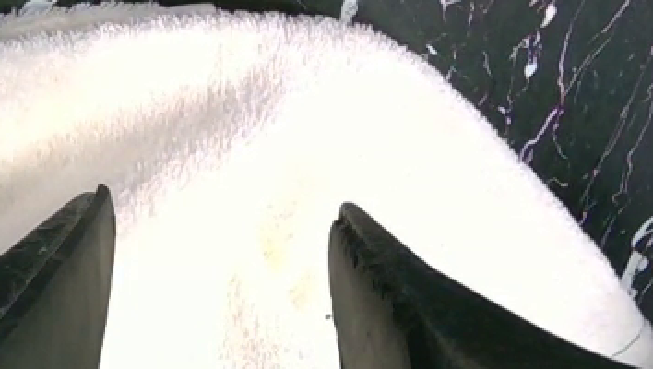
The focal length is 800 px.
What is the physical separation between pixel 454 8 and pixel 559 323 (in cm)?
13.0

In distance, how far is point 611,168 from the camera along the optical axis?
38.1 centimetres

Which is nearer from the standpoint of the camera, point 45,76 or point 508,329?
point 508,329

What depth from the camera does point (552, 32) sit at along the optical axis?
12.39 inches

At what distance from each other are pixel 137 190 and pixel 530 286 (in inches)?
6.38

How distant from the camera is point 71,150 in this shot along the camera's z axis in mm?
209

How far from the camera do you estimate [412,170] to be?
10.97 inches

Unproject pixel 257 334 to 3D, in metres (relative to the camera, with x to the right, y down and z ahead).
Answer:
(-0.022, 0.047, 0.254)

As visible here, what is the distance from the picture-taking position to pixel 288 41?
23.5 cm

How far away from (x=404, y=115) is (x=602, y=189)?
154 mm

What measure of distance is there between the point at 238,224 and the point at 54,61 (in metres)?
0.08

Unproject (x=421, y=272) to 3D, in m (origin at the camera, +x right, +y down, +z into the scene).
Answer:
(0.012, 0.011, 0.106)

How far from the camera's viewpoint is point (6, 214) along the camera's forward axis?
0.21 m

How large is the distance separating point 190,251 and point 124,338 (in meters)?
0.03

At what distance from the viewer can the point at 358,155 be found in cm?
26.5

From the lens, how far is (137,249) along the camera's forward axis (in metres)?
0.23

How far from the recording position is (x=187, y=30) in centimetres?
21.2

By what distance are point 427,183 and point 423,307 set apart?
7.55 inches

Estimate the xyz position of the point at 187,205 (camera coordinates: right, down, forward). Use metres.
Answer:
(-0.041, 0.006, 0.232)
